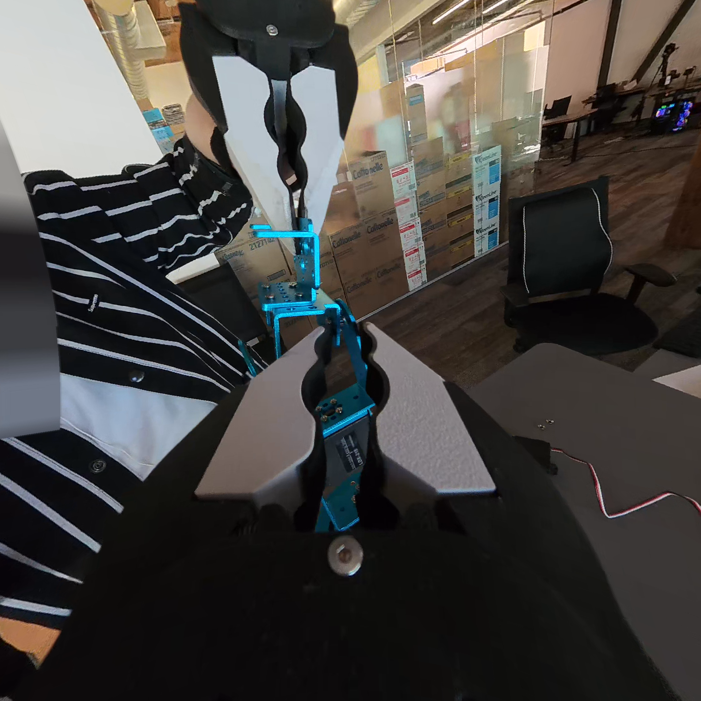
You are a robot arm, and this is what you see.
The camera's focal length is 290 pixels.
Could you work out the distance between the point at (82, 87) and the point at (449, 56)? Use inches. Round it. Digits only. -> 98
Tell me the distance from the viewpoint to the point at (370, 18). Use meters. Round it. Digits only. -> 3.57
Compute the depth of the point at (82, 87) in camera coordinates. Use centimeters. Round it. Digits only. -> 143
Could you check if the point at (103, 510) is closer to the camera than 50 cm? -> yes
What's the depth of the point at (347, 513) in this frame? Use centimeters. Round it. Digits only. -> 20
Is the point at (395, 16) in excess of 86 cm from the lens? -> yes
